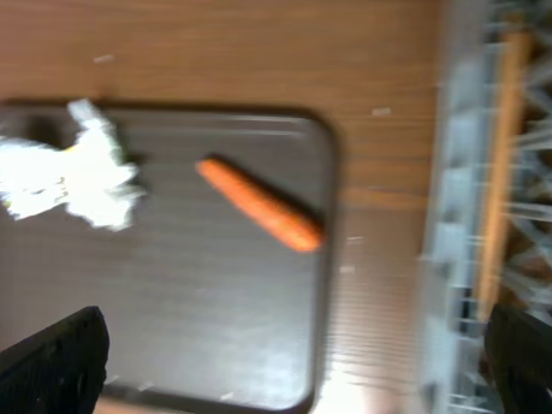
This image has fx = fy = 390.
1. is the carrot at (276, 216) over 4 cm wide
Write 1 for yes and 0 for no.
0
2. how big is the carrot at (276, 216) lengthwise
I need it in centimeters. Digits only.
14.0
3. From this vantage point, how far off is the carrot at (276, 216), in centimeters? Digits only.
35.7
